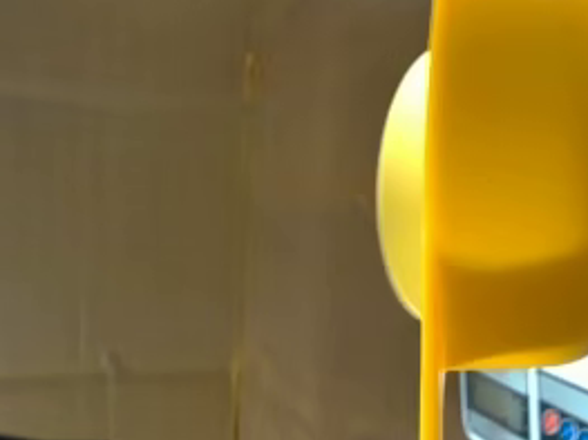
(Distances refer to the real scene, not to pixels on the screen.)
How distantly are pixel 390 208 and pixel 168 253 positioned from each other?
2.438 ft

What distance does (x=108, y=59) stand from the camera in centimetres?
106.0

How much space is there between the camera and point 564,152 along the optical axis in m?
0.093

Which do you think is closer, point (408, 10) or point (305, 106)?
point (408, 10)

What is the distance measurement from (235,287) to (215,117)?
247 millimetres

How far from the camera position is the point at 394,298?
55.4 centimetres

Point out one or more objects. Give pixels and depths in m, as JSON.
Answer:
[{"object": "scoop", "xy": [522, 164], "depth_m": 0.093}]

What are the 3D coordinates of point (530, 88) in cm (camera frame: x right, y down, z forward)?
(3.1, -1.8, 9.4)

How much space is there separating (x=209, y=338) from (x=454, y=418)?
67.7 centimetres

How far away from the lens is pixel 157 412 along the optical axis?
42.35 inches

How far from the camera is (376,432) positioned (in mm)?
578

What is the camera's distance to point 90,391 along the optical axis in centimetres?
105.5

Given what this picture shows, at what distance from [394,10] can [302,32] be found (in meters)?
0.269

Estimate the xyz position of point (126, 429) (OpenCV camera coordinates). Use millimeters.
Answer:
(-234, 301, 1066)

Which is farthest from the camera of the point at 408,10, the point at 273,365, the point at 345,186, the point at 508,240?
the point at 273,365

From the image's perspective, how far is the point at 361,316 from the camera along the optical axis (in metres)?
0.623

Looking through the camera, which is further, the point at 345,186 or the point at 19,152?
the point at 19,152

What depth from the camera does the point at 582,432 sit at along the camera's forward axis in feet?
0.985
